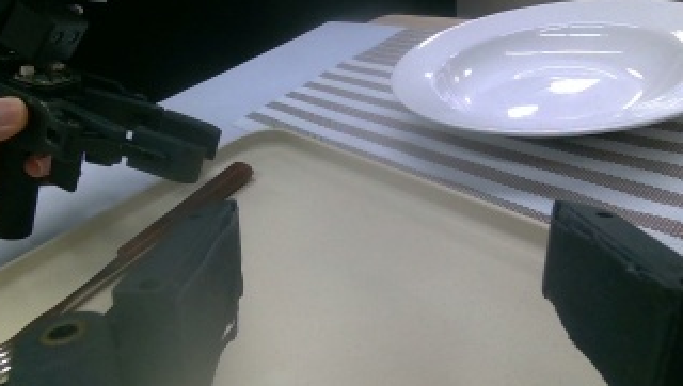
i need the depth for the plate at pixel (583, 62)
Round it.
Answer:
Looks like 33 centimeters.
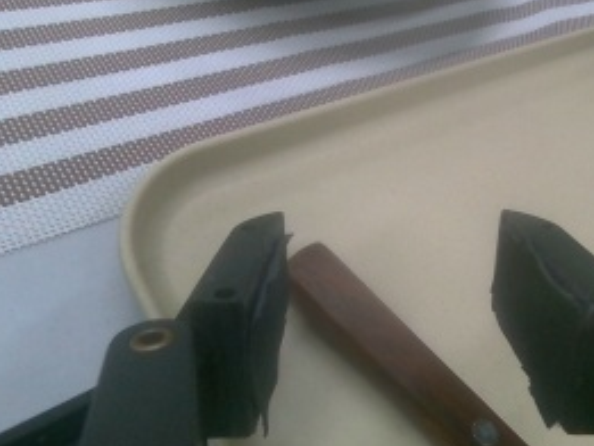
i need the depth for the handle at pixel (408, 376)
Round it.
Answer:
Looks like 11 centimeters.
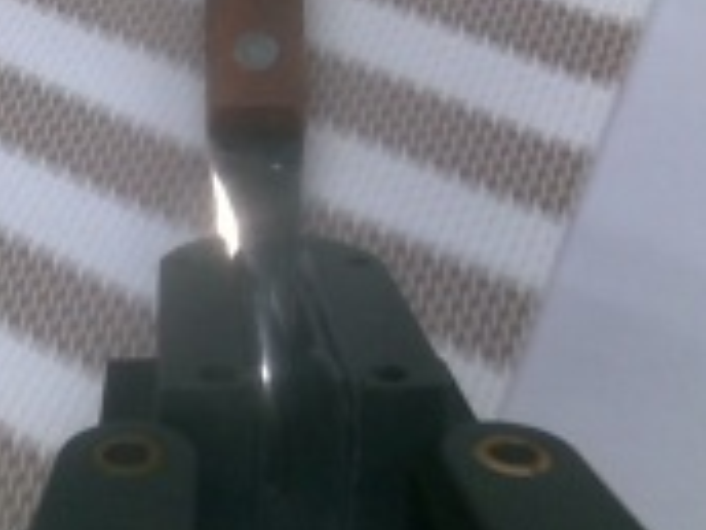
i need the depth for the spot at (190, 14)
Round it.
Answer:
Looks like 13 centimeters.
